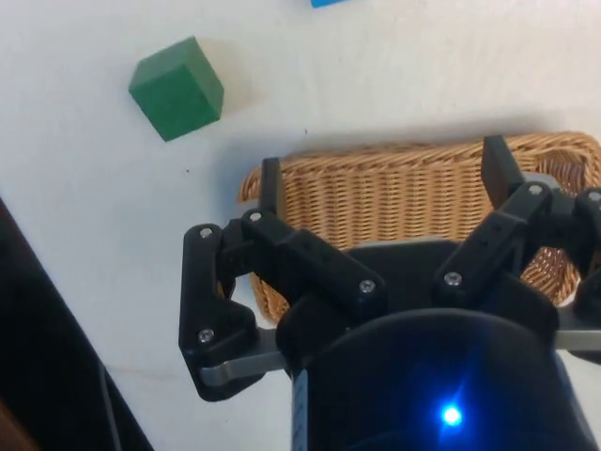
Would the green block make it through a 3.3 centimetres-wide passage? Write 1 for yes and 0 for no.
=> 0
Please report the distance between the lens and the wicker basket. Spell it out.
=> fifty-two centimetres
